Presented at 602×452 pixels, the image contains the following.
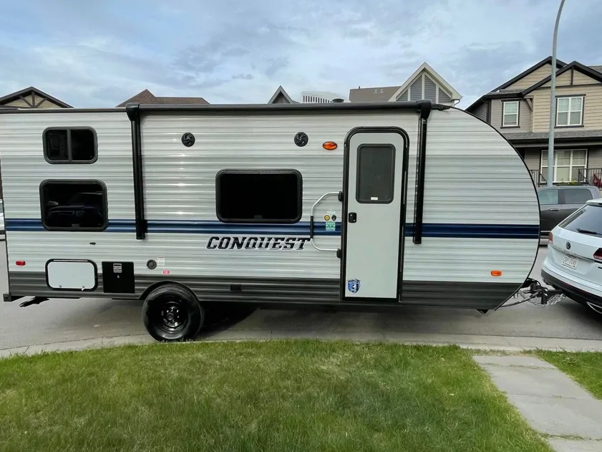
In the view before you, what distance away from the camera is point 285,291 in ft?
16.2

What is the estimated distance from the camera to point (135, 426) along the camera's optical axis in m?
3.14

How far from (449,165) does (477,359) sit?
6.86 ft

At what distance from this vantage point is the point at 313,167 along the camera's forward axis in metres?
4.74

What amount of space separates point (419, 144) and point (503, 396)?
2.55 meters

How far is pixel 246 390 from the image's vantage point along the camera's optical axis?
12.1ft

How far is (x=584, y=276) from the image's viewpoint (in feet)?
17.7

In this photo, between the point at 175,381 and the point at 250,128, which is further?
the point at 250,128

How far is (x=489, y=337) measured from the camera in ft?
17.8

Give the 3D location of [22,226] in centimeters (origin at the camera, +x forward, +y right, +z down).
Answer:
(497, -334, 1)

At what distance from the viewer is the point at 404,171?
15.3ft

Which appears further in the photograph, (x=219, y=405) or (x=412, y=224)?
(x=412, y=224)

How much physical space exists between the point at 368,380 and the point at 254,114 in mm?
3027

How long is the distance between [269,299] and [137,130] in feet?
8.11

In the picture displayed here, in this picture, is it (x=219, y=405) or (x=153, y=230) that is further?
(x=153, y=230)

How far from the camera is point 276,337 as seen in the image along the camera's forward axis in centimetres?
525

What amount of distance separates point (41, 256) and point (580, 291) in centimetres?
661

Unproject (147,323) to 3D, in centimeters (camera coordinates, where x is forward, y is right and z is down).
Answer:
(507, -186, 118)

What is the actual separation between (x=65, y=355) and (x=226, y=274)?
1.91 m

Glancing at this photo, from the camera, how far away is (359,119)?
468 cm

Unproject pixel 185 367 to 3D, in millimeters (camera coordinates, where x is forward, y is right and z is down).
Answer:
(4197, -1154, 1409)
